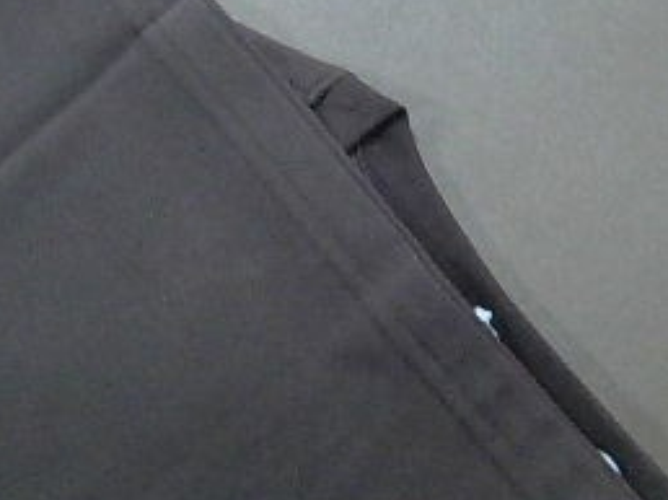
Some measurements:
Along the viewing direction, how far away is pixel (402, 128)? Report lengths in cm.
Somewhere near 33.3 centimeters.
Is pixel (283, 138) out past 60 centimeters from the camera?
no
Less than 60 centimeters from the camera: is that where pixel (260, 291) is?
yes
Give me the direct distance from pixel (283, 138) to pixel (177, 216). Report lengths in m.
About 0.037 meters apart.
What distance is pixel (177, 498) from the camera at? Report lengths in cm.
About 32.4 centimeters.
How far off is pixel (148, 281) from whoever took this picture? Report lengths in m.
0.339 meters from the camera.
